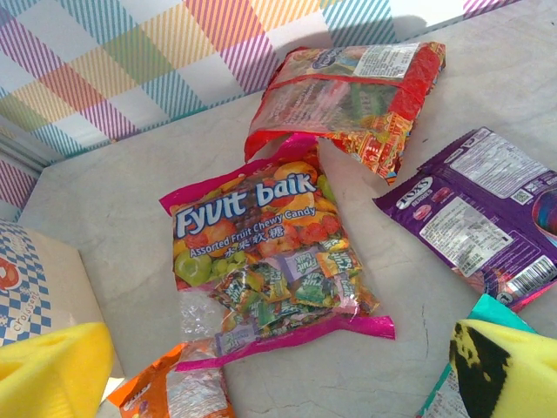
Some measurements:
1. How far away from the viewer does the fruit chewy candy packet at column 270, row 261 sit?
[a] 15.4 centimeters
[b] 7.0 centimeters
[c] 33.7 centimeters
c
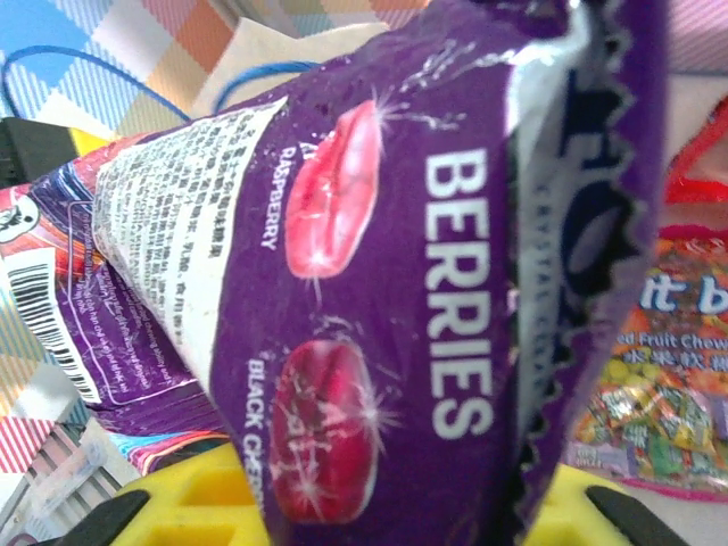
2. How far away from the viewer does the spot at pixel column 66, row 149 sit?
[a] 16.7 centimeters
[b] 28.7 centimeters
b
